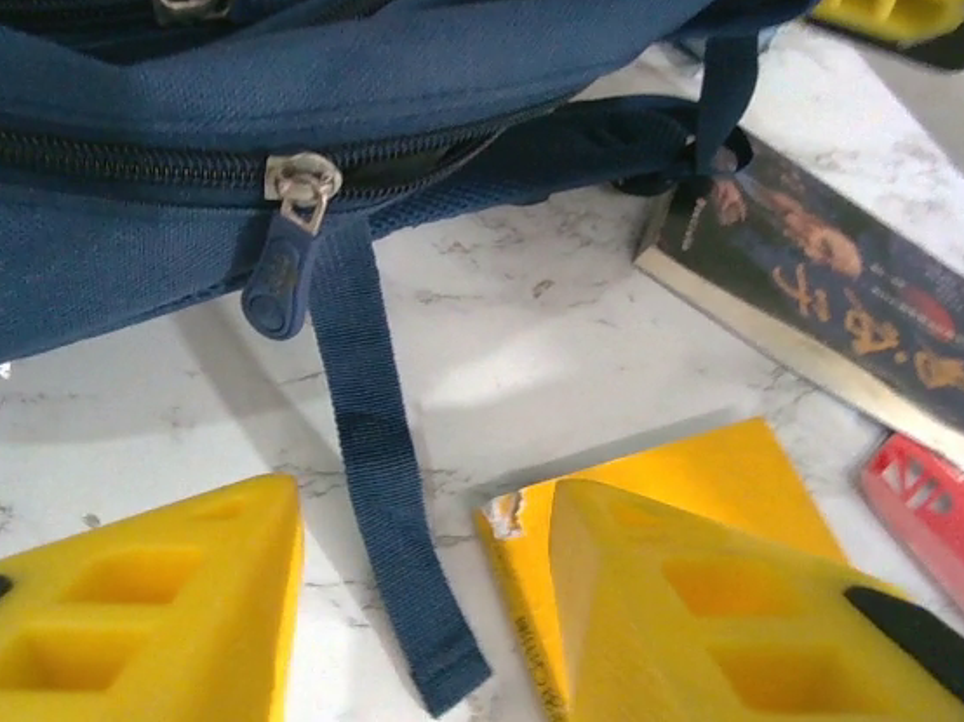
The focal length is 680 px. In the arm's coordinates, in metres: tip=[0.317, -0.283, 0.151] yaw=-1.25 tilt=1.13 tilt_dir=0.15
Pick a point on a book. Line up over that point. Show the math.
Book: at (773, 253)
Spot straight below the gripper: (270, 634)
Offset right in the image ≈ 0.235 m
Offset up in the image ≈ 0.193 m
Image right, in the arm's axes = (cos(yaw), sin(yaw)) = (cos(-1.25), sin(-1.25)) = (0.315, -0.949)
Image up, in the arm's axes = (-sin(yaw), cos(yaw)) = (0.949, 0.315)
Move = offset right × image right + offset up × image up = 0.235 × (0.315, -0.949) + 0.193 × (0.949, 0.315) = (0.257, -0.162) m
Goal = tip + move = (0.317, -0.283) + (0.257, -0.162) = (0.574, -0.445) m
Distance to move = √(0.257² + (-0.162)²) = 0.304 m
Lined up to begin with (within 0.02 m)? 0.304 ≥ 0.02, so no
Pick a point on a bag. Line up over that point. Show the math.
Bag: at (153, 100)
Spot straight below the gripper: (270, 634)
Offset right in the image ≈ -0.050 m
Offset up in the image ≈ 0.057 m
Image right, in the arm's axes = (cos(yaw), sin(yaw)) = (cos(-1.25), sin(-1.25)) = (0.315, -0.949)
Image up, in the arm's axes = (-sin(yaw), cos(yaw)) = (0.949, 0.315)
Move = offset right × image right + offset up × image up = -0.050 × (0.315, -0.949) + 0.057 × (0.949, 0.315) = (0.038, 0.065) m
Goal = tip + move = (0.317, -0.283) + (0.038, 0.065) = (0.355, -0.218) m
Distance to move = √(0.038² + 0.065²) = 0.075 m
Lined up to begin with (within 0.02 m)? 0.075 ≥ 0.02, so no
